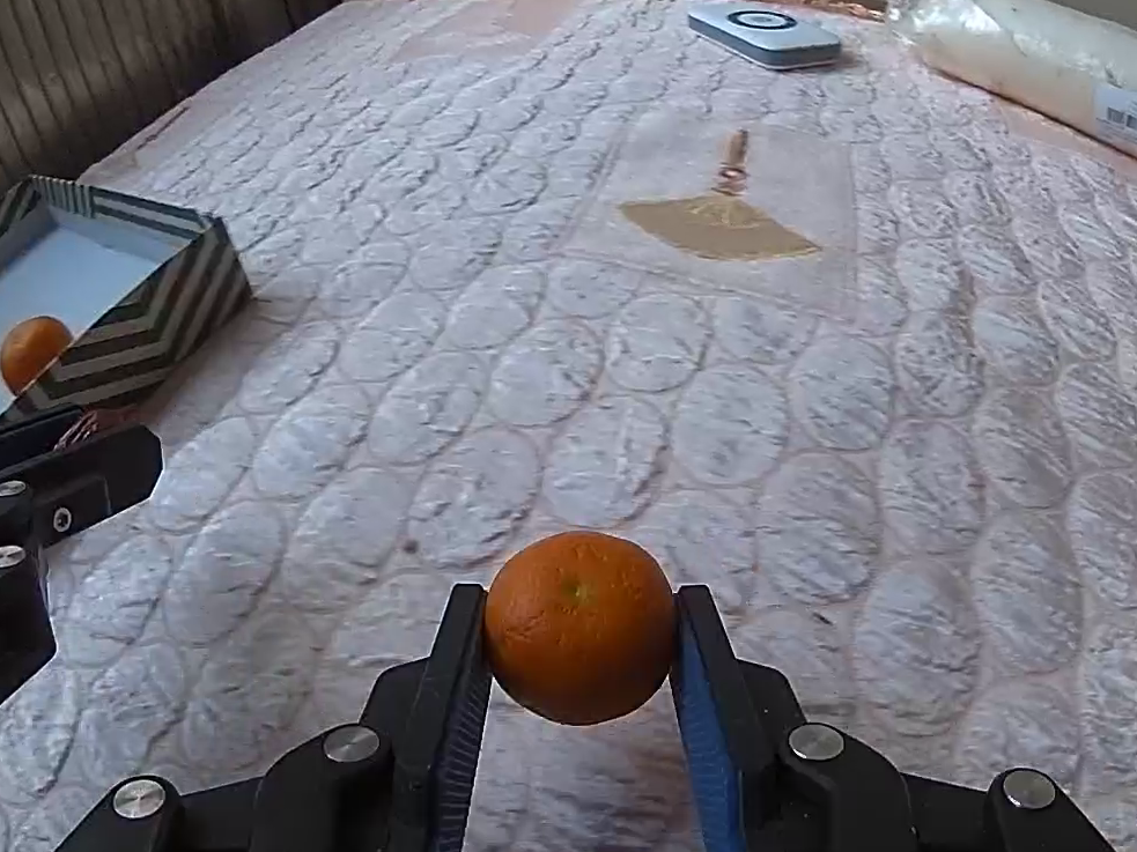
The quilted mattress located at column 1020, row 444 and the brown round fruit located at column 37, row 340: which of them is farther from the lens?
The more distant is the brown round fruit.
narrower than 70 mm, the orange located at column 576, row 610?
yes
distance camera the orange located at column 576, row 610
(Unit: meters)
0.104 m or so.
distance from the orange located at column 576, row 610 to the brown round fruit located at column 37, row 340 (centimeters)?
Estimated: 22.9 cm.
